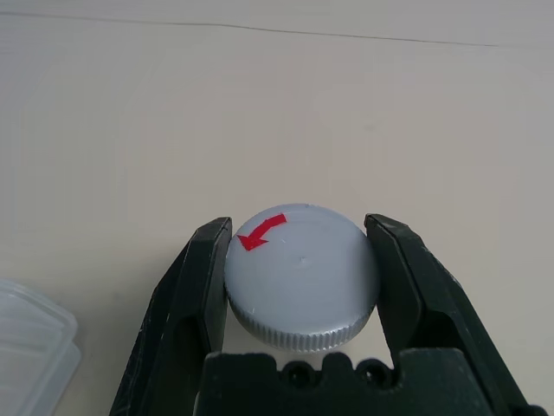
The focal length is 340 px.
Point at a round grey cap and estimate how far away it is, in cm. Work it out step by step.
Position in the image: (301, 273)
Edge pixels: (225, 277), (378, 277)
Span in the image = 378 - 225 = 153 px
Real span ≈ 4.8 cm
Depth = focal length * real span / span in the image = 340 * 4.8 / 153 = 10.7 cm
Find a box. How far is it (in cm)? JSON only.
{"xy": [30, 347], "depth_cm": 14.6}
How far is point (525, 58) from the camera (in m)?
0.30
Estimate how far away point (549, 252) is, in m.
0.17
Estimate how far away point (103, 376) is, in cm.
13.7
